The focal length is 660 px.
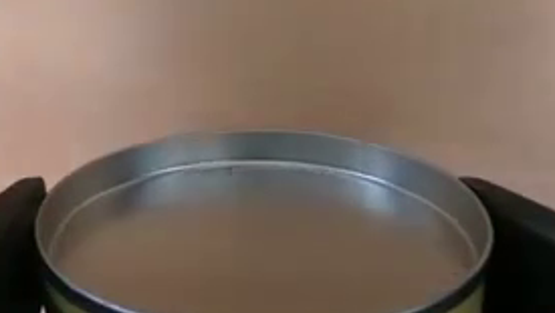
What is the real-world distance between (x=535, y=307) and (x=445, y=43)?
0.264ft

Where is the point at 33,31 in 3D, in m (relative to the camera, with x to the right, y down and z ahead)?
(-0.063, -0.032, 0.162)

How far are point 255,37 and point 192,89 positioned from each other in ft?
0.068

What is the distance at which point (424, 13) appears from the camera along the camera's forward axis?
0.154 meters

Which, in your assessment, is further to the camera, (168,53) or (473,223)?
(168,53)

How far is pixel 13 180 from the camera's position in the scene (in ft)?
0.582

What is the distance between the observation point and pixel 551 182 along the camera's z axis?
16.5cm

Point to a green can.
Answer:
(259, 279)

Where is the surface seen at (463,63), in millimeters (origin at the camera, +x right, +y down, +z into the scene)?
(42, -22, 157)

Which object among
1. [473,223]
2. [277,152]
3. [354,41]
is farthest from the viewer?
[354,41]

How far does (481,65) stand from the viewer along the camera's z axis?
6.17 inches

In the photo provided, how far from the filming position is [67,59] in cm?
16.4

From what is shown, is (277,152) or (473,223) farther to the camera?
(277,152)

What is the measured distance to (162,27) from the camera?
0.523 ft

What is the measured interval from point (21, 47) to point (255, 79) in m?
0.062

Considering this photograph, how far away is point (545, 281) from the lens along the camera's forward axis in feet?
0.285

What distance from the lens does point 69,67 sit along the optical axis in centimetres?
16.5

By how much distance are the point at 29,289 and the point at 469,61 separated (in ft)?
0.363
